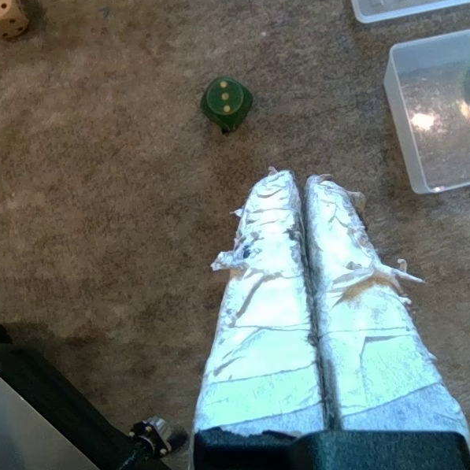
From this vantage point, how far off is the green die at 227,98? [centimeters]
About 61.5 centimeters.
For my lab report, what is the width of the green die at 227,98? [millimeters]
Close to 56 millimeters.
